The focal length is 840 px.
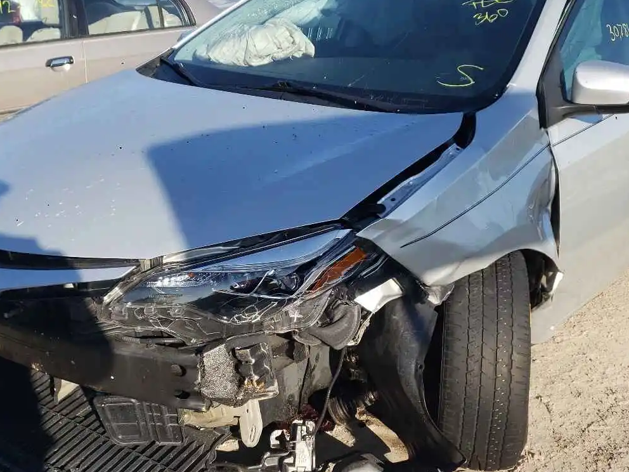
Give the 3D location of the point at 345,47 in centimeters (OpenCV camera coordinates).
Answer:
(12, -74, 332)

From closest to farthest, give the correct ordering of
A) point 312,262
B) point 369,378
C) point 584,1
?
point 312,262
point 369,378
point 584,1

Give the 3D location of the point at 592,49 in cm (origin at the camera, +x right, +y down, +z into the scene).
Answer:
(109, -73, 328)

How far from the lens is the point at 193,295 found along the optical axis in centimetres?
215

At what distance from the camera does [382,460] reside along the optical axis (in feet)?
8.65

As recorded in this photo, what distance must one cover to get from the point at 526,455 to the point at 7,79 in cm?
419

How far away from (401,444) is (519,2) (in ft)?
5.59

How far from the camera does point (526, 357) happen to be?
8.38 ft

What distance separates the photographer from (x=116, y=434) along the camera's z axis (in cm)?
243

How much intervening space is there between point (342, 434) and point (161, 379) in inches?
41.5

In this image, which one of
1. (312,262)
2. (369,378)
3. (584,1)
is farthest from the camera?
(584,1)

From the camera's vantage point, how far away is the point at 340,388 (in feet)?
8.78

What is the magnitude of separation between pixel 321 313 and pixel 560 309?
123cm

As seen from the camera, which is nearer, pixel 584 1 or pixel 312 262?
pixel 312 262

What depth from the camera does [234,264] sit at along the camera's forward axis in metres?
2.17

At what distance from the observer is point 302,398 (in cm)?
248

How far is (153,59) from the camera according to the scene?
3814 millimetres

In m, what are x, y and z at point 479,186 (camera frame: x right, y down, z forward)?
(0.49, -0.15, 2.48)

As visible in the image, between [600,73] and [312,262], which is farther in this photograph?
[600,73]

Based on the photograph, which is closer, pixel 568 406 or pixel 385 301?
pixel 385 301

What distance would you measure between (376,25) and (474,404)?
5.34 feet

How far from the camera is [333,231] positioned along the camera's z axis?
7.29 feet

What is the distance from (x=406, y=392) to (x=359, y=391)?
21 cm
